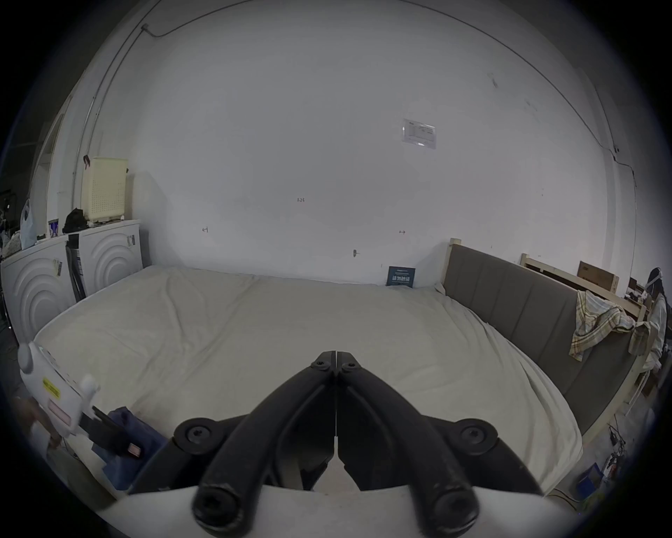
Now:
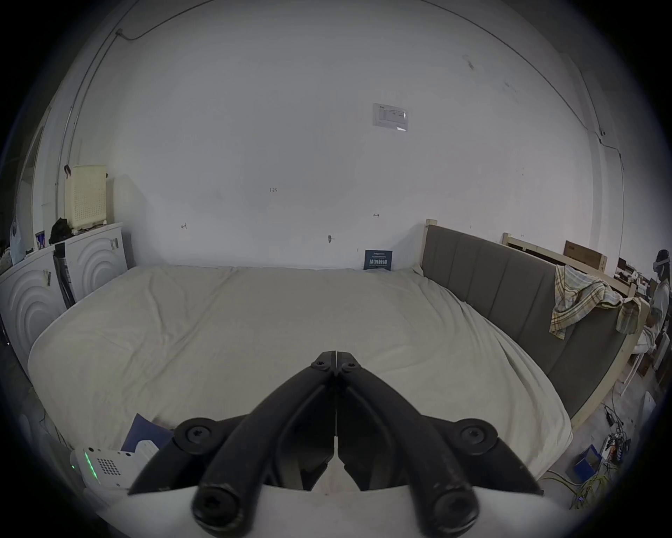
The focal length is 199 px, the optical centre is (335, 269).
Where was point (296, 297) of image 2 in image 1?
[322, 312]
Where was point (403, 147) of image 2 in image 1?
[430, 165]
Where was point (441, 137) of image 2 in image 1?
[467, 155]
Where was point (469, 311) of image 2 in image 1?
[492, 333]
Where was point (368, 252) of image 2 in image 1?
[391, 269]
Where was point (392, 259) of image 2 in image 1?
[414, 277]
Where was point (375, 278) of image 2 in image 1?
[399, 295]
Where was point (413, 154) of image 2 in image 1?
[440, 172]
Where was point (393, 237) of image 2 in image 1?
[416, 254]
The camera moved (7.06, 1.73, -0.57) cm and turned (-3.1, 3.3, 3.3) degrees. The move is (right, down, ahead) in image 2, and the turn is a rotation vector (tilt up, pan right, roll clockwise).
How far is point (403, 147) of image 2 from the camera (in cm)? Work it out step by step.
In image 1: (430, 165)
Lens distortion: too large to triangulate
Depth: about 102.9 cm
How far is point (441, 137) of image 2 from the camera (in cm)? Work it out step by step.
In image 1: (467, 155)
Lens distortion: too large to triangulate
Depth: about 100.8 cm
